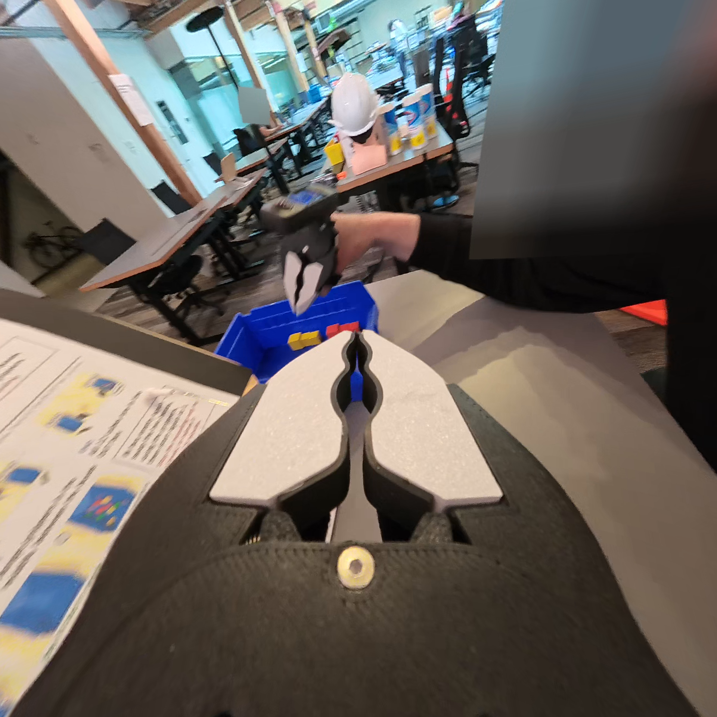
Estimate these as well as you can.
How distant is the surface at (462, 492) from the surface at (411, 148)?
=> About 188.8cm.
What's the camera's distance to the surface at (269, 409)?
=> 8.5cm, roughly.
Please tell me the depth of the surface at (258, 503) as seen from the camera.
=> Maybe 6.2cm.
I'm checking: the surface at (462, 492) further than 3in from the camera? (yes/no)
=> no
